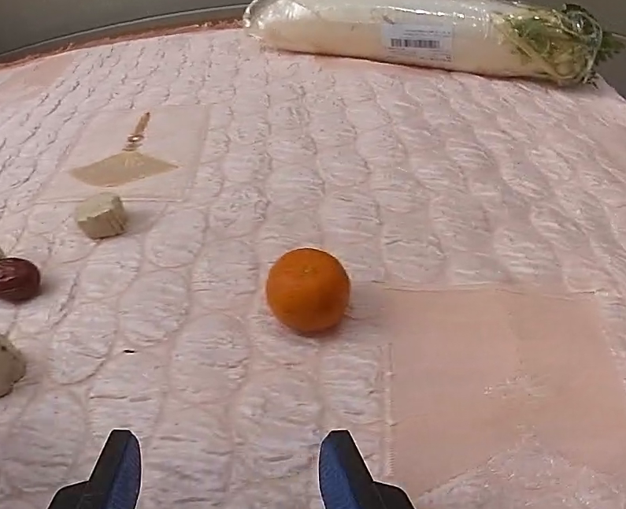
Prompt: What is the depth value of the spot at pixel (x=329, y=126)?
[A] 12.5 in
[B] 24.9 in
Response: A

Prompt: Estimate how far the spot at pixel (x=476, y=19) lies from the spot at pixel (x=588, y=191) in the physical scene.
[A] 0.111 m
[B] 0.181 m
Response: B

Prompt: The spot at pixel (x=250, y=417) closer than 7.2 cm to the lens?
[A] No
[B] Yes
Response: A

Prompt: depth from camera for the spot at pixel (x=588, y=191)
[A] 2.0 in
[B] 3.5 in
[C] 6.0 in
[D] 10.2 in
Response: D

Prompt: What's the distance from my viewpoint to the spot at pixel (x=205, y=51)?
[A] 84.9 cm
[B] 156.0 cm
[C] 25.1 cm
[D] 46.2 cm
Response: D

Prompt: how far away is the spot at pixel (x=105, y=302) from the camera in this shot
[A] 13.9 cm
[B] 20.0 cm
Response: B

